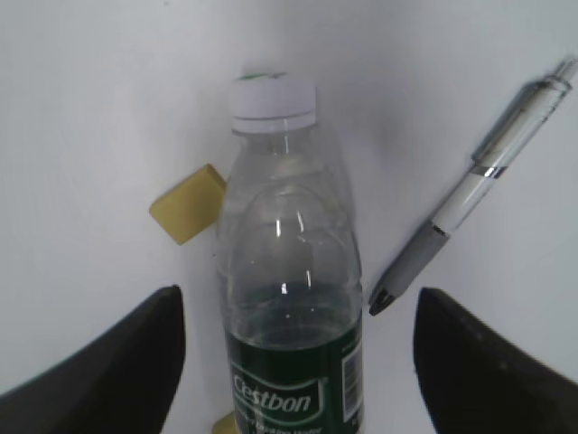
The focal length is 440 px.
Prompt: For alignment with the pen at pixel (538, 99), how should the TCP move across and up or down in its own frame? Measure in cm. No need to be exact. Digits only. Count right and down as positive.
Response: [10, -5]

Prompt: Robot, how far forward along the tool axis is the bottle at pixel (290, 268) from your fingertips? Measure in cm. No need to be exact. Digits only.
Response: 4

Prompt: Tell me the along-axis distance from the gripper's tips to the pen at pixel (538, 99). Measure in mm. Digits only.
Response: 91

